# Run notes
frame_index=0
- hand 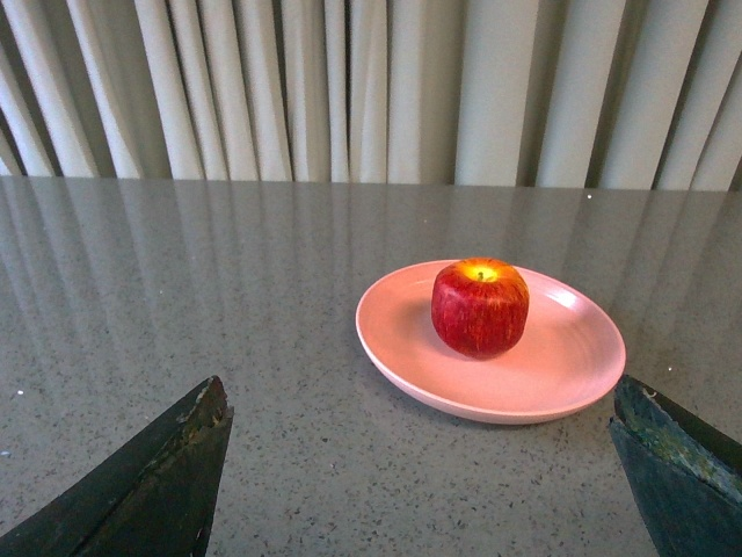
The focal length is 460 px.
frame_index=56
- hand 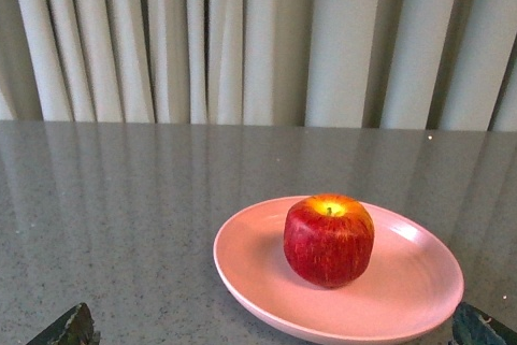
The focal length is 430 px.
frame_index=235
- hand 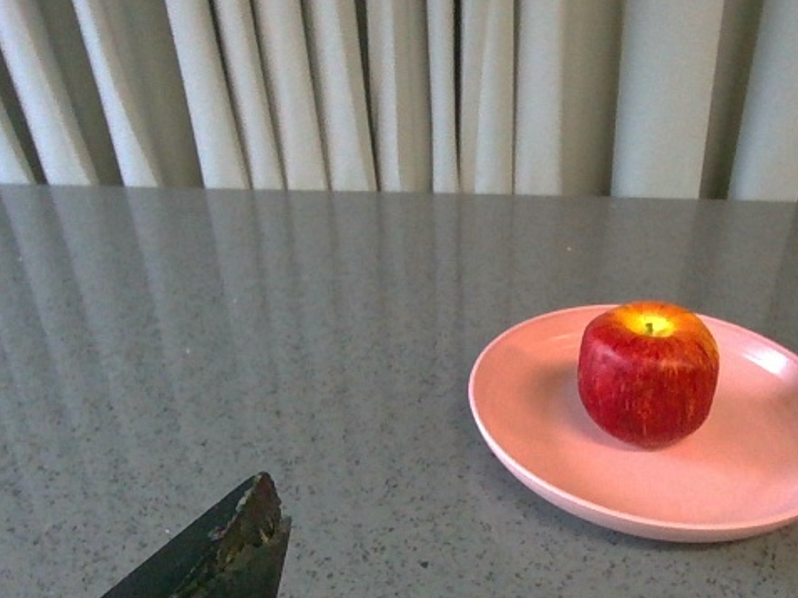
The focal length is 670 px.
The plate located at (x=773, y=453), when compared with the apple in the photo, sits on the right.
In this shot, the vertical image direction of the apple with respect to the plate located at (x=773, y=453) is up.
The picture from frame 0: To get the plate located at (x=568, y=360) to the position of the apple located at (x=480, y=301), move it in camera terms 7.2 centimetres left, 4.4 centimetres up and 3.2 centimetres back.
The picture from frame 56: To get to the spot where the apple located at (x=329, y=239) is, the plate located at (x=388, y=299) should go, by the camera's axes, 5.2 centimetres left, 4.8 centimetres up and 2.5 centimetres back.
